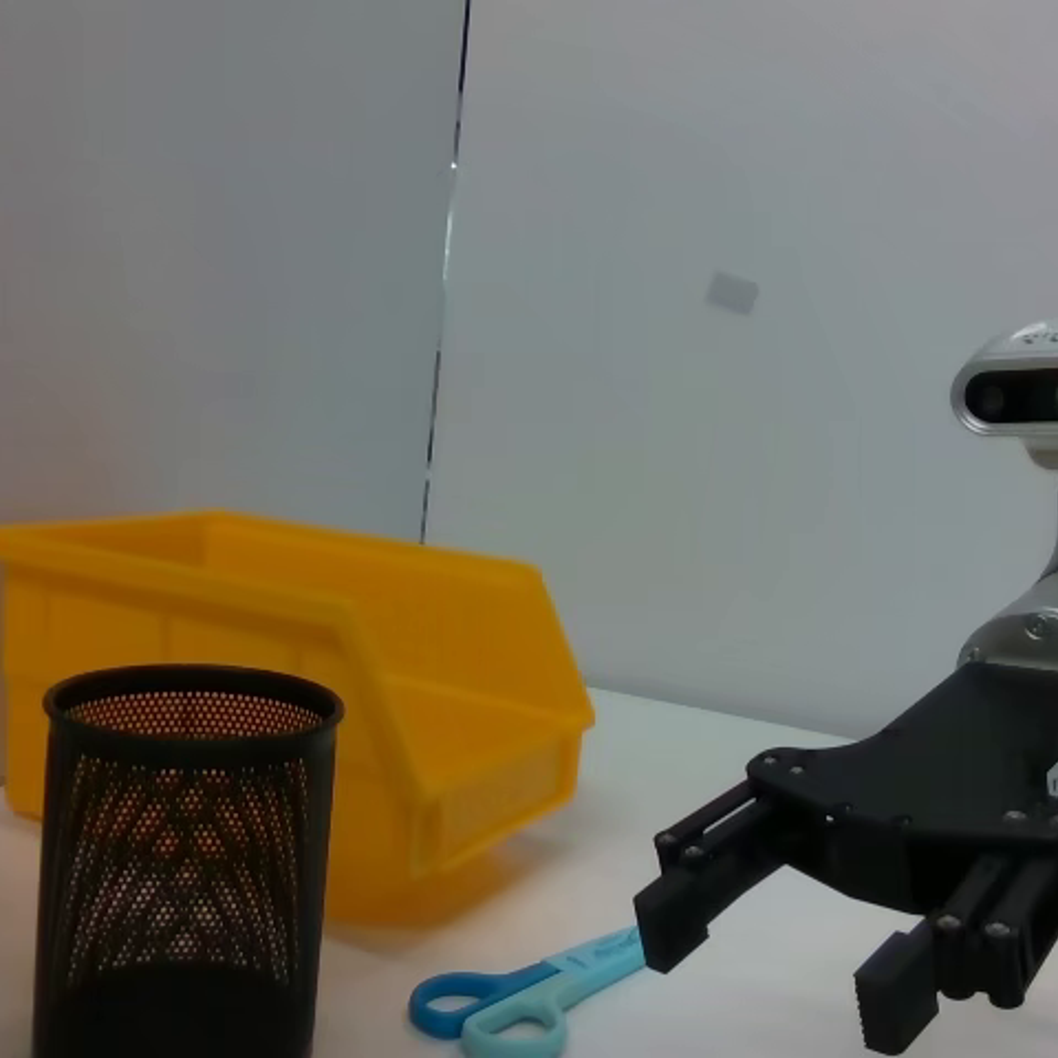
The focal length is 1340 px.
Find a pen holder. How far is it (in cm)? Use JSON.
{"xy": [190, 772], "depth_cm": 34.6}
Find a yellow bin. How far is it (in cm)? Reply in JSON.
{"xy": [441, 649], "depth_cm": 59.8}
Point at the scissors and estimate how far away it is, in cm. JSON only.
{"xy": [543, 990], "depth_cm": 43.8}
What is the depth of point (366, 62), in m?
0.80
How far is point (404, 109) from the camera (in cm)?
84.5
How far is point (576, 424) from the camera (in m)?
0.89
